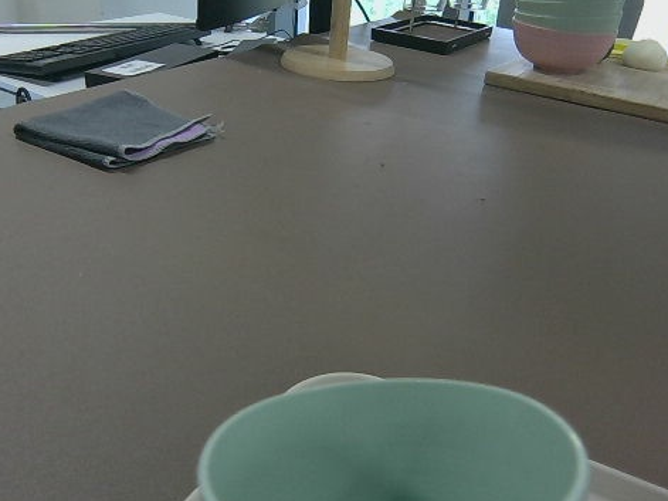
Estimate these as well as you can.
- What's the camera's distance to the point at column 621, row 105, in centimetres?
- Roughly 75.5 centimetres from the viewpoint.
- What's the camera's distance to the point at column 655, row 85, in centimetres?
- Roughly 82.3 centimetres from the viewpoint.
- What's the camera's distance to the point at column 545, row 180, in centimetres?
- Roughly 55.5 centimetres from the viewpoint.
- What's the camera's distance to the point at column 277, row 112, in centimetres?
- Roughly 66.6 centimetres from the viewpoint.
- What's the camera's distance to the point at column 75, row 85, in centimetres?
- Roughly 102.6 centimetres from the viewpoint.
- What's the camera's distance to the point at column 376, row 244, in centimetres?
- Roughly 43.4 centimetres from the viewpoint.
